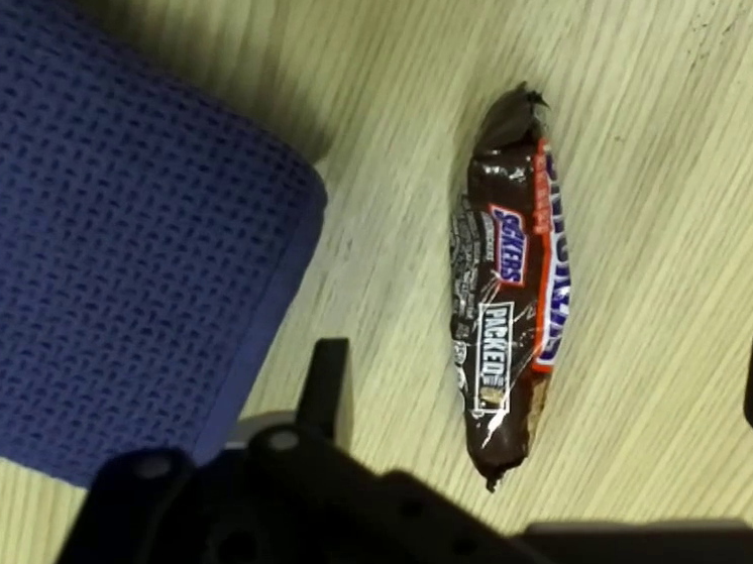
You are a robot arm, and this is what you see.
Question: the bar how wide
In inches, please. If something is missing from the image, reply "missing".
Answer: Around 1.4 in

